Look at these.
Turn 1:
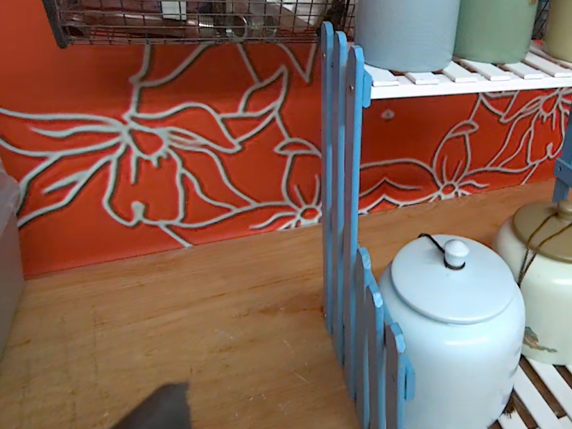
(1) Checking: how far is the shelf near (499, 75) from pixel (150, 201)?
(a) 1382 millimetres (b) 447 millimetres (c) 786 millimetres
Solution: b
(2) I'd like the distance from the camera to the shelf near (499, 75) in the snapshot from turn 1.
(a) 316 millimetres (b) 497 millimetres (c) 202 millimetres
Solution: a
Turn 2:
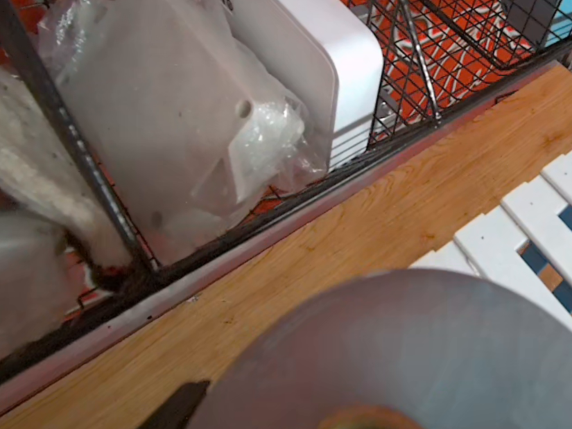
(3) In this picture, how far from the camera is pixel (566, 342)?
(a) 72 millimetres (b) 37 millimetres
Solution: a
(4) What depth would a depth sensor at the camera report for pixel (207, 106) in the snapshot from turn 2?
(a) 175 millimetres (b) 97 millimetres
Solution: a
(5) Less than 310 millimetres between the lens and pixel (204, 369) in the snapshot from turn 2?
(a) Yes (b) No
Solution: b
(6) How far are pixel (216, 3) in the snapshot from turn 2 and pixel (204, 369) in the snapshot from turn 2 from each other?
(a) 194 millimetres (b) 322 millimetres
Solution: b
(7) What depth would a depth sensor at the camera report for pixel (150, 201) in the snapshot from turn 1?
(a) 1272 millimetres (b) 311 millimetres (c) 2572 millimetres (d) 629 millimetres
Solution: d
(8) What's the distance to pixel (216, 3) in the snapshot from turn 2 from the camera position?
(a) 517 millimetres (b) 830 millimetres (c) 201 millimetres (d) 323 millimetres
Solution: c
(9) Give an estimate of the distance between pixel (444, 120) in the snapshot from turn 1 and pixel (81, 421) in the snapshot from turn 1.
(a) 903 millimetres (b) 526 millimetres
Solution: b
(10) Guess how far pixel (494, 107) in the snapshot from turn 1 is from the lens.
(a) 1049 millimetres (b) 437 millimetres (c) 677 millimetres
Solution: c
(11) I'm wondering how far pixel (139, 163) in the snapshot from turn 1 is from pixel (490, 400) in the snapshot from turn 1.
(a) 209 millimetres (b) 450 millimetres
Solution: b
